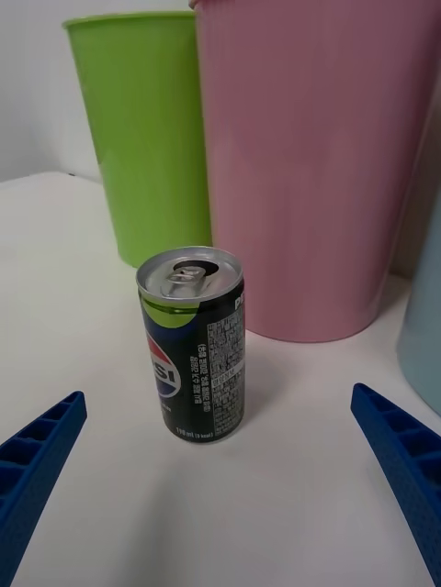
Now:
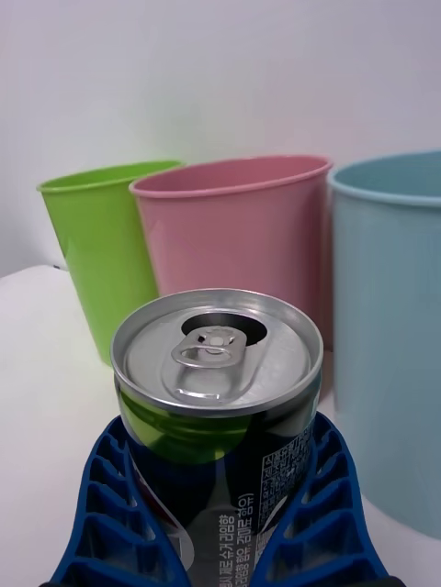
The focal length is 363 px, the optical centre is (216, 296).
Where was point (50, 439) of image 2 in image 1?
[64, 330]
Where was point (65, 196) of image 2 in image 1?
[98, 30]
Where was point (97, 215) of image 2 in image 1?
[137, 61]
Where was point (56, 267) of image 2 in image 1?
[71, 174]
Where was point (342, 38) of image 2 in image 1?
out of view
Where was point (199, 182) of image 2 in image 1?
hidden
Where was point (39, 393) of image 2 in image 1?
[53, 286]
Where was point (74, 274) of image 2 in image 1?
[101, 146]
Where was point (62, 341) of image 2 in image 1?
[78, 240]
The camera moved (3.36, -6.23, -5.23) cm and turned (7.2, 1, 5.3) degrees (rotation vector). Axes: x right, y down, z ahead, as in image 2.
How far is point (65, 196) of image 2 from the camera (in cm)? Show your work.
Same point in image 1: (98, 30)
Lens distortion: too large to triangulate
Estimated depth ≈ 34.4 cm
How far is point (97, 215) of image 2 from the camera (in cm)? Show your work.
Same point in image 1: (137, 61)
Lens distortion: too large to triangulate
Estimated depth ≈ 34.8 cm
